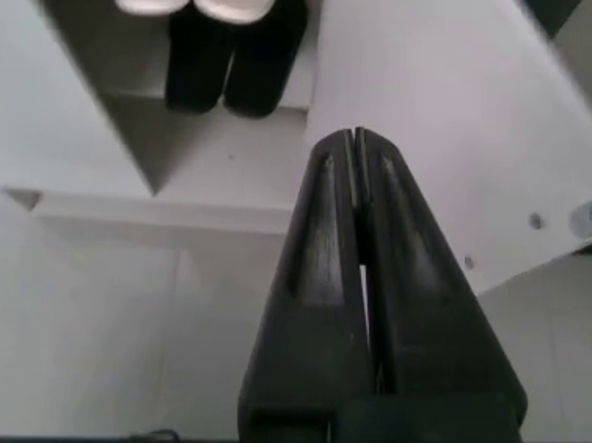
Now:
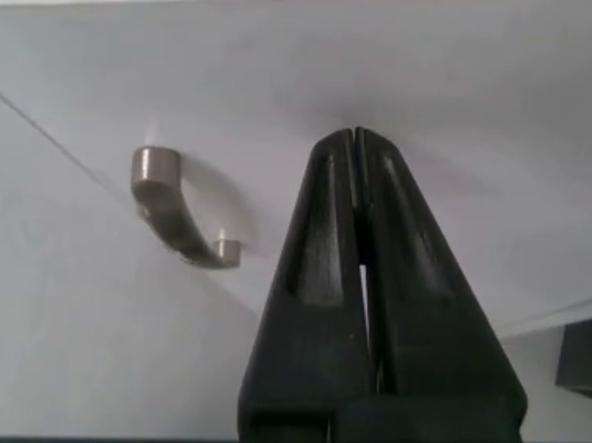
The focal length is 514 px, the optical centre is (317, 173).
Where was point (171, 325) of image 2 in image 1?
[56, 295]
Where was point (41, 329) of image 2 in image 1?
out of view
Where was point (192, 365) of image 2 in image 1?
[82, 322]
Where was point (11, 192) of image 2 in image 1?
out of view
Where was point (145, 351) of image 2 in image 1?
[35, 322]
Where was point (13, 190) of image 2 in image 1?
out of view
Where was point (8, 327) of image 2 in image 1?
out of view
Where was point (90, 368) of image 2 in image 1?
out of view
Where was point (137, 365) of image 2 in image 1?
[30, 336]
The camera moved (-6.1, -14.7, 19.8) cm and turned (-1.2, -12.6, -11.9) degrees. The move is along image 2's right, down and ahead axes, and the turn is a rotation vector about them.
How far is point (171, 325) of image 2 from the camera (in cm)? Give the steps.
Same point in image 1: (56, 295)
Lens distortion: small
With the camera's turn undone = (56, 295) rotated by (1.2, 12.6, 11.9) degrees = (170, 234)
Disparity in y = 234 - 325 = -91 px
Pixels from centre = 234 - 173 = 61 px
Depth = (focal length * move down - pixels from centre * move ahead) / disparity = (514 * (-14.7) - 61 * 19.8) / (-91) = (-7555.8 - 1207.8) / (-91) = -8763.6 / (-91) = 96.3 cm
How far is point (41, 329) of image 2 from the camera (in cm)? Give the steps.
Same point in image 1: out of view, so can't triangulate
Estimated depth: about 97.1 cm
